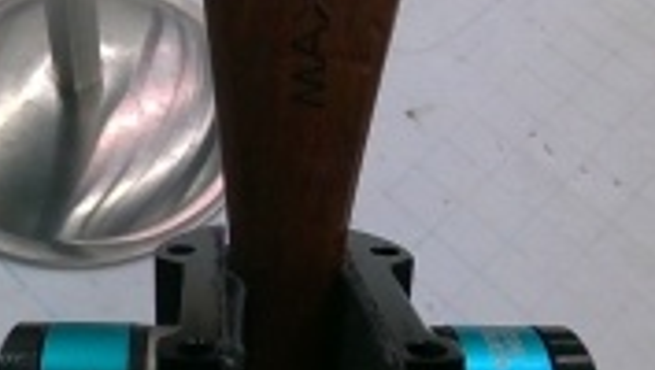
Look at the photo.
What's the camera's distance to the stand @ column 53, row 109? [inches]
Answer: 12.3 in.
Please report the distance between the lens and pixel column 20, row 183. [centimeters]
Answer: 29.3 cm.
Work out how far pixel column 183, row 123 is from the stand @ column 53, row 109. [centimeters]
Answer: 5.2 cm.
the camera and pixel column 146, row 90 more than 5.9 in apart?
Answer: Yes.
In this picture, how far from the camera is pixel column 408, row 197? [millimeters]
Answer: 332 mm.
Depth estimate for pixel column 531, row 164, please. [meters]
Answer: 0.353 m.
